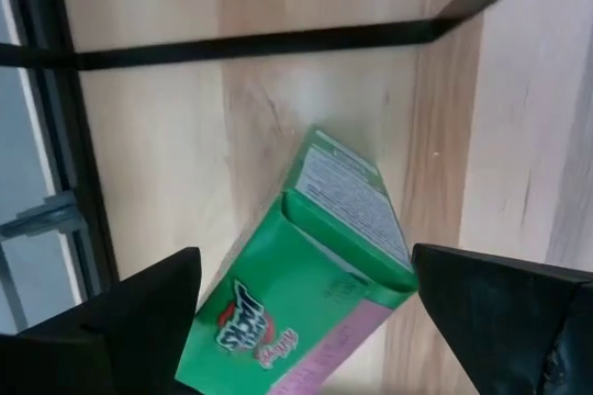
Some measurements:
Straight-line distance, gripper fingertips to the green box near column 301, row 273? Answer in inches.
0.8
